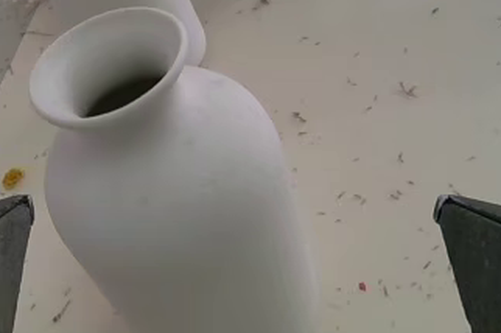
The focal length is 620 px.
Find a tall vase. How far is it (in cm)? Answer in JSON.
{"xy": [170, 201], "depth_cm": 16.8}
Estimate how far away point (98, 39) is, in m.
0.18
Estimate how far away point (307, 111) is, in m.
0.32
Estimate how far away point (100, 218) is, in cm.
17.0
